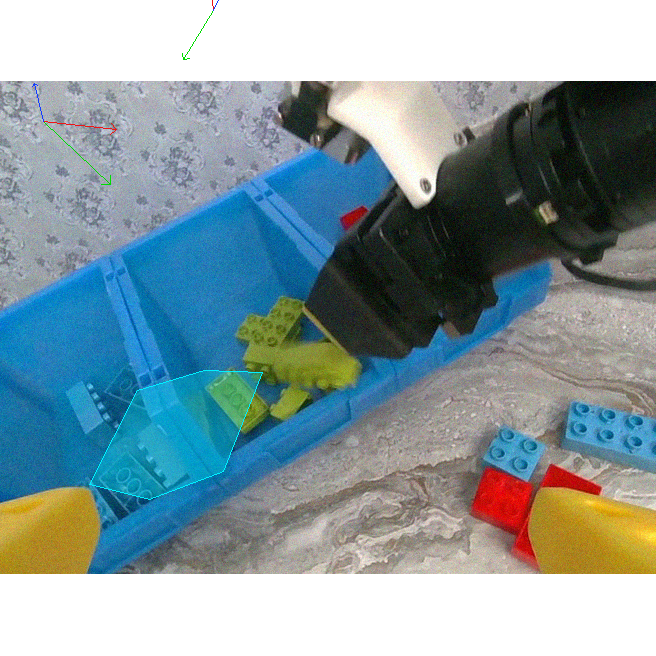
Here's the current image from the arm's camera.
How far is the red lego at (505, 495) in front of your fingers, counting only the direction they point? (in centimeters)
Still 15.4 cm.
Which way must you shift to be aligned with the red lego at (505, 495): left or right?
For the red lego at (505, 495), it's right.
